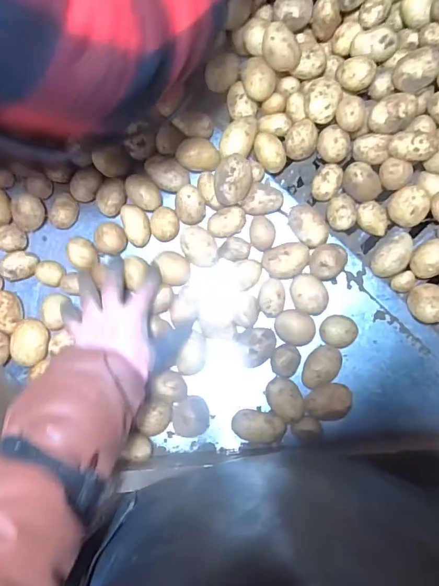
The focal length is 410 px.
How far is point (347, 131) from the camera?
0.502 metres

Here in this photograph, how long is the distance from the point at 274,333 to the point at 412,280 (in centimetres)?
18.8

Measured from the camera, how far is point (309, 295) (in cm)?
51.1

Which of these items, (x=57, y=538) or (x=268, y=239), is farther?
(x=268, y=239)

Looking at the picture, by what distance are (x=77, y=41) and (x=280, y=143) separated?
0.332m

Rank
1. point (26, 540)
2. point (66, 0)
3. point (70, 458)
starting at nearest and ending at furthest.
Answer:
1. point (66, 0)
2. point (26, 540)
3. point (70, 458)

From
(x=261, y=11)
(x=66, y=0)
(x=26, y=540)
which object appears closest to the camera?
(x=66, y=0)

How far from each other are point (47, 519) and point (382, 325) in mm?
429

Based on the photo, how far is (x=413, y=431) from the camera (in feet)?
1.682

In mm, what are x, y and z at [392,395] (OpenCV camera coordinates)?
(220, 130, 523)

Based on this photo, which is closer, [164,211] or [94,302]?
[94,302]

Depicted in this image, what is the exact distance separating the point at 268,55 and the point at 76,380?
0.419m

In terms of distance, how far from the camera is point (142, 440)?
1.653 ft

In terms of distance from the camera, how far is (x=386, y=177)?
1.701 feet

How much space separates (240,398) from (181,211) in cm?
25.4

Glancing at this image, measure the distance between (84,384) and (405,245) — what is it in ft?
1.320

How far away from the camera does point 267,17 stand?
542 millimetres

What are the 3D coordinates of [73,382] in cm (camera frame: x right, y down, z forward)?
(-12.9, 7.9, 36.5)

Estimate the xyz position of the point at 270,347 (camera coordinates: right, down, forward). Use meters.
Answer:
(0.066, 0.070, 0.525)

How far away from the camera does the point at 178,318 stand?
506 millimetres

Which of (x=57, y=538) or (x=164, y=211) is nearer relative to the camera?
(x=57, y=538)

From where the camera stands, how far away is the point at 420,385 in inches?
20.62

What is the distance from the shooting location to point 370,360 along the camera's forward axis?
20.86 inches
